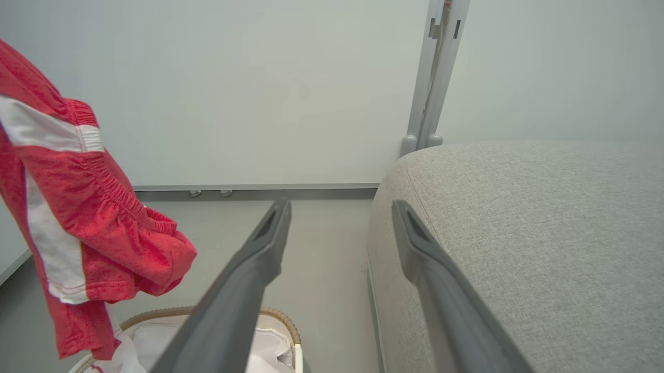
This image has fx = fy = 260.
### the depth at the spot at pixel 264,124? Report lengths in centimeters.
Looks like 68.0 centimeters.

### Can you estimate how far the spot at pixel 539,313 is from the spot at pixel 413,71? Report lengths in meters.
roughly 0.577 meters

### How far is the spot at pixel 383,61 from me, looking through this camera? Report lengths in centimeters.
I'd estimate 59.2 centimeters.

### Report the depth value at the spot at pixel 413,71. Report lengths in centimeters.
It's 60.4 centimeters away.

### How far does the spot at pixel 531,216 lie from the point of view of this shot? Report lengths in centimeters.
Somewhere near 26.7 centimeters.

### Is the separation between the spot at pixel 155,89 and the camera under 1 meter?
yes

